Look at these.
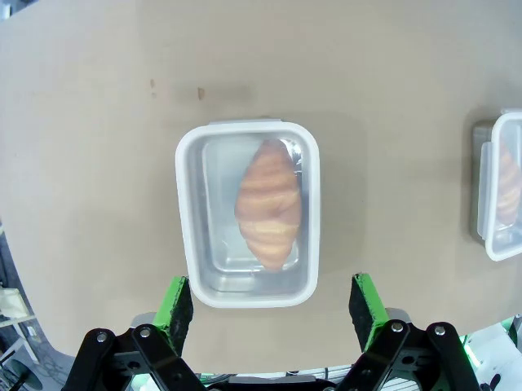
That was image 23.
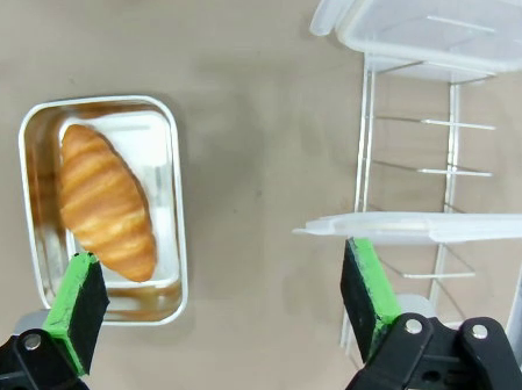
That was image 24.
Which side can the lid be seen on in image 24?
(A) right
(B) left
(A)
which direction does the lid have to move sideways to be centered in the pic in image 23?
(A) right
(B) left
(B)
